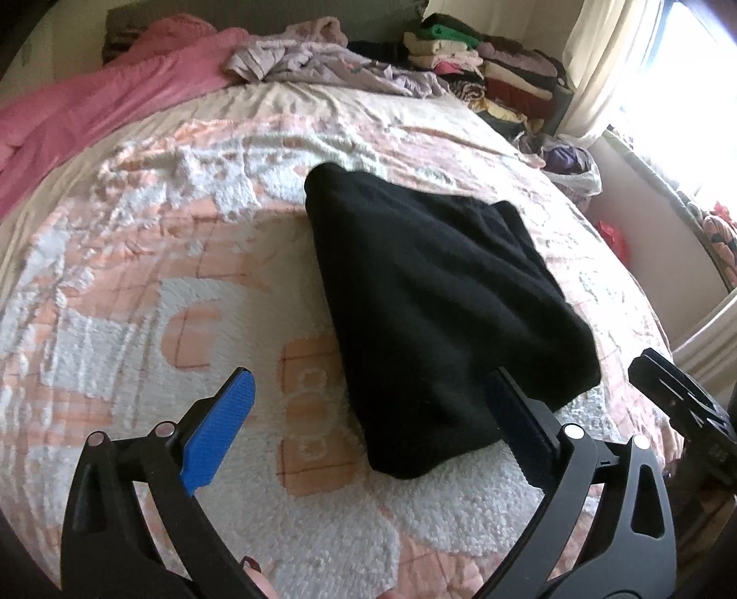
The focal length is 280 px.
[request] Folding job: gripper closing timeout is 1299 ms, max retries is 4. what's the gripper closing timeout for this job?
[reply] The gripper closing timeout is 1299 ms.
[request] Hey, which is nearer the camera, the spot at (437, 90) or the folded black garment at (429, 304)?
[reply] The folded black garment at (429, 304)
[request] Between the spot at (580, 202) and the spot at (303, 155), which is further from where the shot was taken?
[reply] The spot at (580, 202)
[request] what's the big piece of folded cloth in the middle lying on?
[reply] on the patterned bed cover
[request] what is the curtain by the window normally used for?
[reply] It's used to block light and give privacy at a window.
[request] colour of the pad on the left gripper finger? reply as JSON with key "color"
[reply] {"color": "blue"}
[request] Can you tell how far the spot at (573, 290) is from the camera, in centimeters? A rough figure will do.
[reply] Approx. 29 cm
